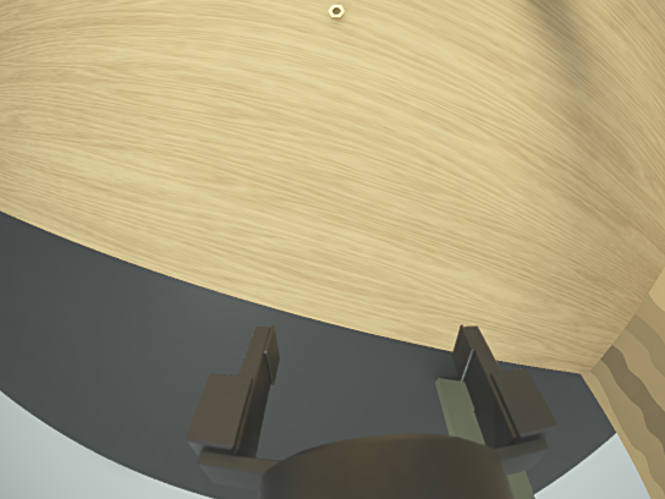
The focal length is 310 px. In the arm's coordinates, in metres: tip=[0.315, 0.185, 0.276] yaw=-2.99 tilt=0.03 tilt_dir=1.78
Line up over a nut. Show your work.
Nut: pixel (336, 7)
Where the gripper would land: (356, 215)
Gap right in the picture: about -0.024 m
Gap up in the picture: about 0.212 m
Picture right, in the arm's axes = (cos(yaw), sin(yaw)) = (cos(-2.99), sin(-2.99)) = (-0.989, -0.151)
Picture up, in the arm's axes = (-sin(yaw), cos(yaw)) = (0.151, -0.989)
Move = gap right * picture right + gap up * picture up = -0.024 * (-0.989, -0.151) + 0.212 * (0.151, -0.989) = (0.056, -0.206) m
Target = tip + move = (0.315, 0.185) + (0.056, -0.206) = (0.371, -0.021) m
Length of the move = sqrt(0.056^2 + (-0.206)^2) = 0.213 m
Already lined up (within 0.02 m)? 0.213 >= 0.02, so no
